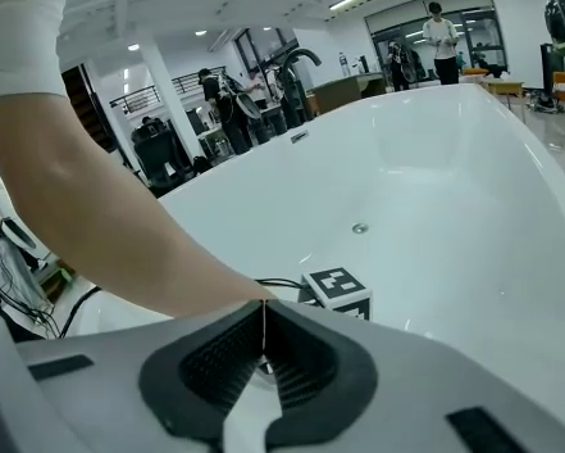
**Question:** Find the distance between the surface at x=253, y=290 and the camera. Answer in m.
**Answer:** 0.192 m

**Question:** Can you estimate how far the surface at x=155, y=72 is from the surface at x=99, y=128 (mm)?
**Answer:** 1564 mm

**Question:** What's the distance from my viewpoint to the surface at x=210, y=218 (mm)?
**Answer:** 541 mm

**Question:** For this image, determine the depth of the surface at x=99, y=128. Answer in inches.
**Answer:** 90.8 in

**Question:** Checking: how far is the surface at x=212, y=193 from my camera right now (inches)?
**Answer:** 21.2 in

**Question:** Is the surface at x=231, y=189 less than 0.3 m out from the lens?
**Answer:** No

